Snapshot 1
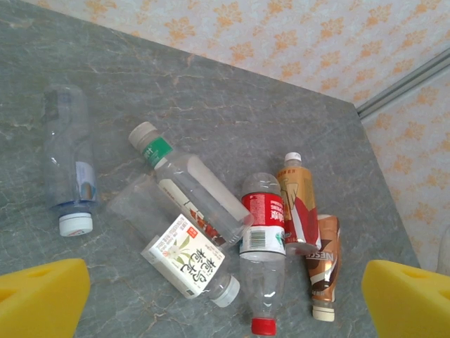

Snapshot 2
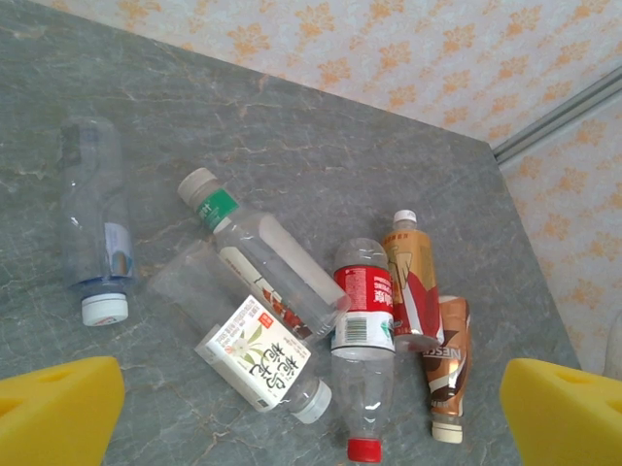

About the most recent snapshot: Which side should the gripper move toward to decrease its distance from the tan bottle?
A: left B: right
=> B
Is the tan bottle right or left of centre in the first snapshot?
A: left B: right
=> B
